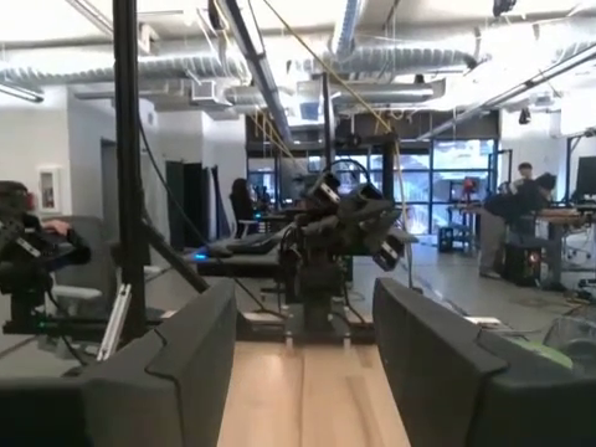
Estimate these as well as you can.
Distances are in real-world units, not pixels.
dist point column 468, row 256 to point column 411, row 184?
48.6 in.
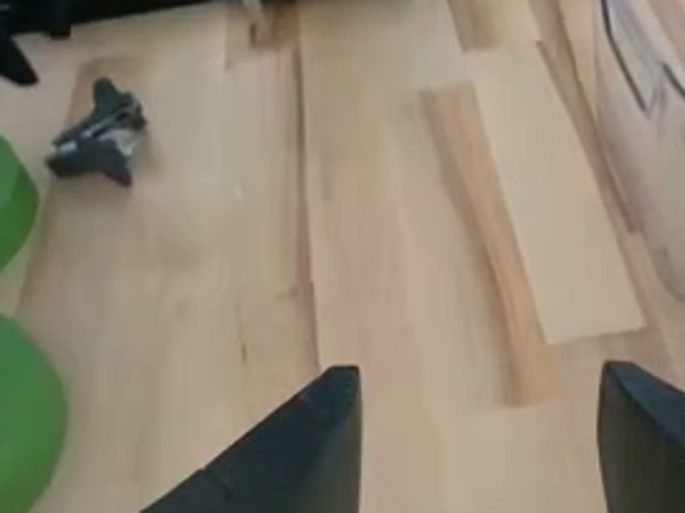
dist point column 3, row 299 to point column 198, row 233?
3.7 in.
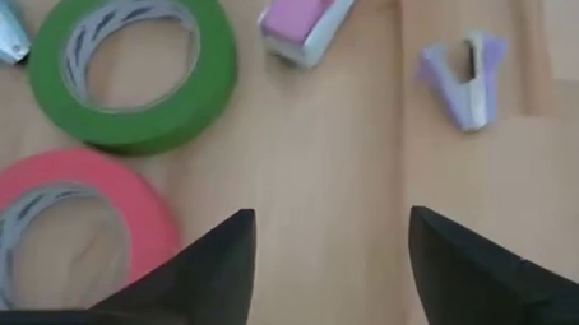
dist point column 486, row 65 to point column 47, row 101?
9.8 in.
